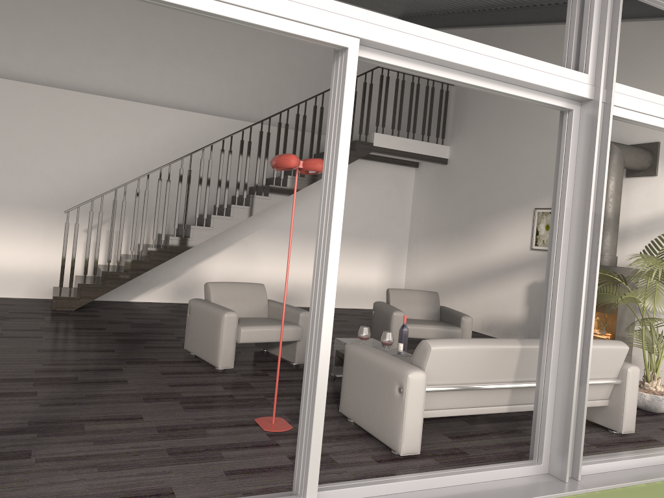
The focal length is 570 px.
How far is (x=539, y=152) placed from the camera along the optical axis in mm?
8052

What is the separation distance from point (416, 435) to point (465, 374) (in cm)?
52

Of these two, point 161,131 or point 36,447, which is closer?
point 36,447

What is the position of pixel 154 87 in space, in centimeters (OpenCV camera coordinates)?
(-300, -234, 970)

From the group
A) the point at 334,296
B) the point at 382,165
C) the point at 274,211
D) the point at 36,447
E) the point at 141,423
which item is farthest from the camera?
the point at 382,165

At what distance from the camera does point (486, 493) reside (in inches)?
119

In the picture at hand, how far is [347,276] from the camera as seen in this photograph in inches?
405

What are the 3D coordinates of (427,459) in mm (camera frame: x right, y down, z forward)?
(579, 1408, 3476)

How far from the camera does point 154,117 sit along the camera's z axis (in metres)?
8.76

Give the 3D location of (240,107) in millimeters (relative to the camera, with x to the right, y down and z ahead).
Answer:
(-1643, -2154, 10363)

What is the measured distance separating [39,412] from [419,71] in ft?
10.2

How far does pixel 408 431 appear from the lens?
3.41 m

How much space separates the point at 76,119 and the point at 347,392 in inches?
249

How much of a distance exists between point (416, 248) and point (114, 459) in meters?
8.02

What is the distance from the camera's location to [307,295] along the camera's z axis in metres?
9.95

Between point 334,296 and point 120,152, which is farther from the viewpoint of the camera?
point 120,152

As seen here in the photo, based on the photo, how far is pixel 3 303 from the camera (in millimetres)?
7513

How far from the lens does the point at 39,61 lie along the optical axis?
8.95 m

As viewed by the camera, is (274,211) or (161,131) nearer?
(161,131)

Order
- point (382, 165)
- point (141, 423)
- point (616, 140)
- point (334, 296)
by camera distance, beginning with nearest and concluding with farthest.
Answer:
1. point (334, 296)
2. point (141, 423)
3. point (616, 140)
4. point (382, 165)

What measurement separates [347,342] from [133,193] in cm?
496

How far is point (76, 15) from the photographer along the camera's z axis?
9.16 meters

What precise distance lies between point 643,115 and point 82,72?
8.40m
